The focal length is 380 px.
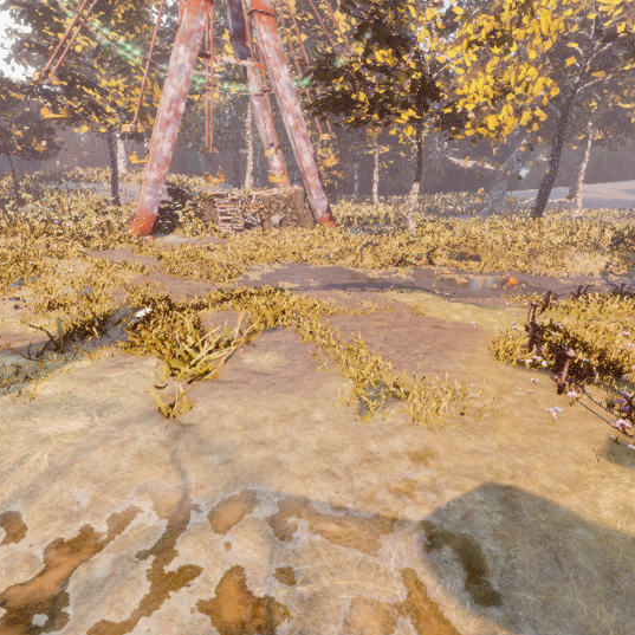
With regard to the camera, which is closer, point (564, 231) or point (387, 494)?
point (387, 494)

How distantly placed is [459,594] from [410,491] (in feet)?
4.69

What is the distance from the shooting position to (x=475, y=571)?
3.97m

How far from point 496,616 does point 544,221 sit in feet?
117

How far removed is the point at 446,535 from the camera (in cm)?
441

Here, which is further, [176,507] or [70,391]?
[70,391]

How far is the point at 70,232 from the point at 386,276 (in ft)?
62.8

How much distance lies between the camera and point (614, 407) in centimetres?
698

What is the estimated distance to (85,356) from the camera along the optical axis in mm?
8708

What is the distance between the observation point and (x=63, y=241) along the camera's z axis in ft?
77.0

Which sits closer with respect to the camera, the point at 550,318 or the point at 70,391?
the point at 70,391

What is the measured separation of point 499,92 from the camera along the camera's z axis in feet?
67.7

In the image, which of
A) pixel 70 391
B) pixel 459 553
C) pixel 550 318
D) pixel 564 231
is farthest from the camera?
pixel 564 231

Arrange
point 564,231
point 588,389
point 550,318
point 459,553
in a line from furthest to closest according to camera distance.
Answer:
point 564,231 → point 550,318 → point 588,389 → point 459,553

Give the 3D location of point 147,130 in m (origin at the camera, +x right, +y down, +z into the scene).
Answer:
(-18.73, -20.55, 43.50)

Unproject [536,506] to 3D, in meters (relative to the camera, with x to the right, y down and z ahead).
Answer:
(2.91, 2.52, 4.82)

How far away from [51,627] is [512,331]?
444 inches

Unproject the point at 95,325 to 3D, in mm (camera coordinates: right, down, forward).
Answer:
(-5741, 242, 10054)

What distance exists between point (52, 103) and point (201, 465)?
43888 millimetres

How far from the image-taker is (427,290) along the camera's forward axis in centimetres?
1769

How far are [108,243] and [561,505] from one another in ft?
83.2

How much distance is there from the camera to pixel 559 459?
18.7 ft

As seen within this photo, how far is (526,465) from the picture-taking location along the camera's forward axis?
559 cm
